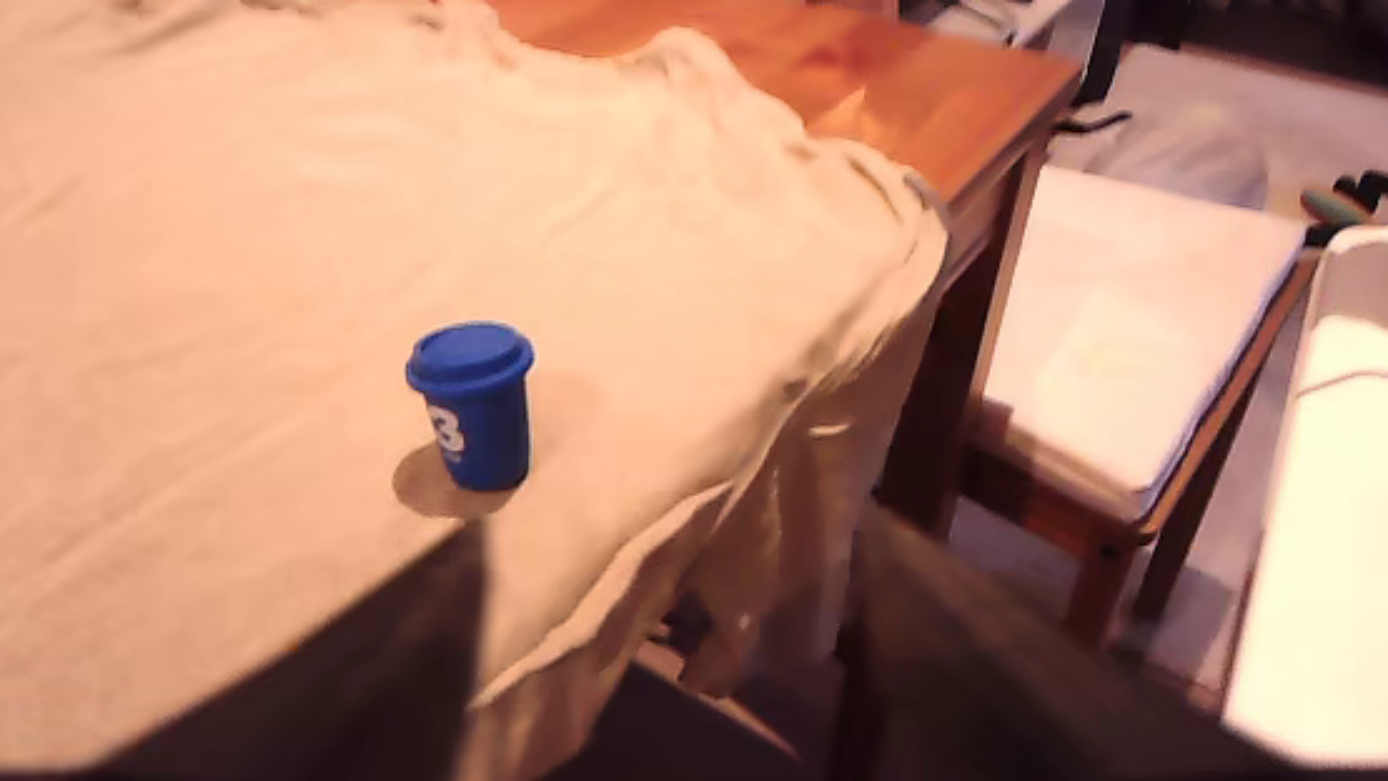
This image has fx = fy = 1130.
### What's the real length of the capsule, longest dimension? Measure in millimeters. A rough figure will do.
48 mm.

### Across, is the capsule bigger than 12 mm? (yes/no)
Yes.

